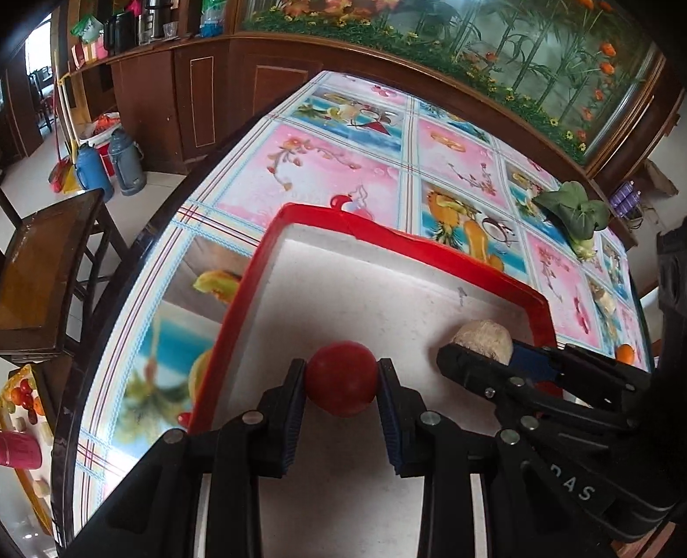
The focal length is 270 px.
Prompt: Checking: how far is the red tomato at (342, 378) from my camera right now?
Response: 9.8 centimeters

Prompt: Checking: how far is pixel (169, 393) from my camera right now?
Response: 9.7 centimeters

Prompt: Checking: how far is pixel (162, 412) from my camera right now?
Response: 9.1 centimeters

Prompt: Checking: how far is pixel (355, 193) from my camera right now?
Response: 20.3 centimeters

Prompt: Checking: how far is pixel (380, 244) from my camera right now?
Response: 15.3 centimeters

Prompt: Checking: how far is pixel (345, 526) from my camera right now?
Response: 8.6 centimeters

